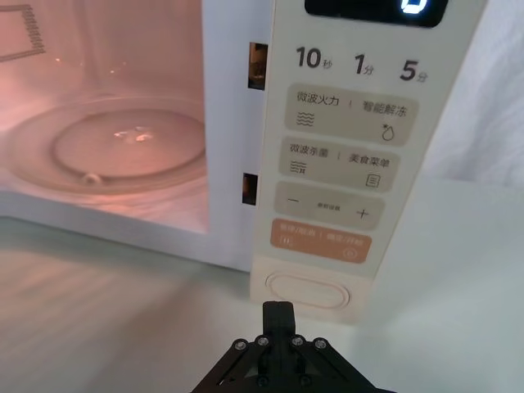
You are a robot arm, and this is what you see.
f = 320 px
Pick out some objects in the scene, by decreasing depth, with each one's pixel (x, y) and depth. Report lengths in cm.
1. white microwave oven: [138, 123]; 39.5 cm
2. round glass turntable plate: [114, 146]; 34.6 cm

